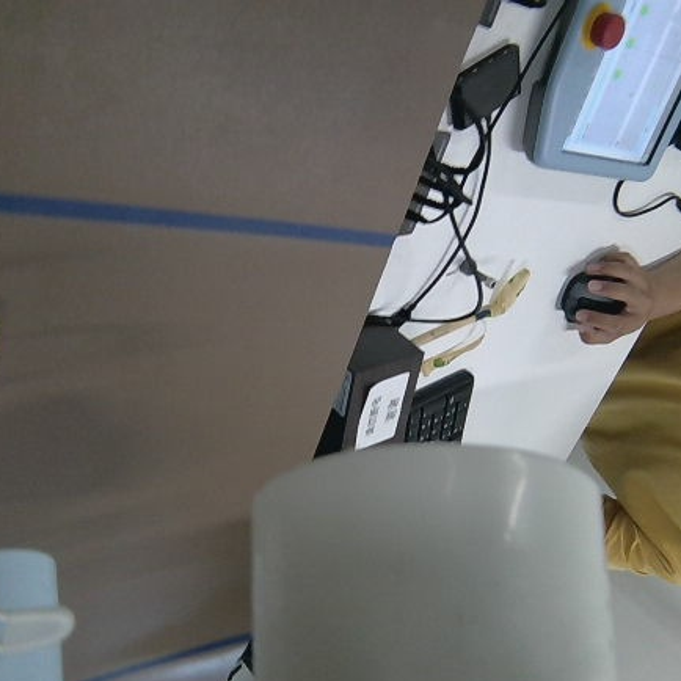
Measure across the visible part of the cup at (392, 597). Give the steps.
Actual span ≈ 6.7 cm
Endpoints: (251, 597), (609, 597)
Span in pixels = 609 − 251 = 358 px
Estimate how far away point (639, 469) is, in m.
1.231
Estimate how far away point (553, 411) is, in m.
1.064
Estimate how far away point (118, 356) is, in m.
0.411
